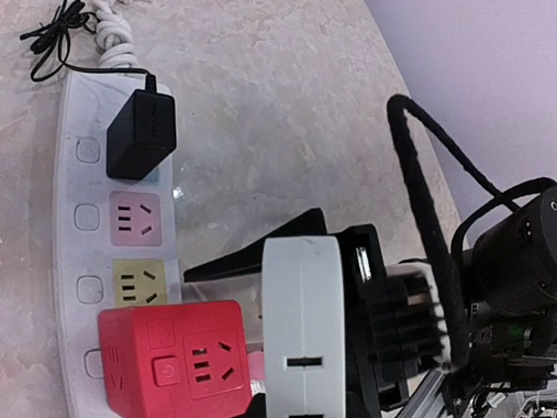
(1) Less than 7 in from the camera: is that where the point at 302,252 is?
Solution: Yes
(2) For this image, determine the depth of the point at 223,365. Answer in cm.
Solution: 17.5 cm
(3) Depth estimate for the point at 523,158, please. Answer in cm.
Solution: 56.3 cm
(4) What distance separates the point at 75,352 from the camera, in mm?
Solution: 183 mm
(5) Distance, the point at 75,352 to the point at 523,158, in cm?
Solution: 66.8 cm
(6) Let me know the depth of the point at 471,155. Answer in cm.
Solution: 62.7 cm
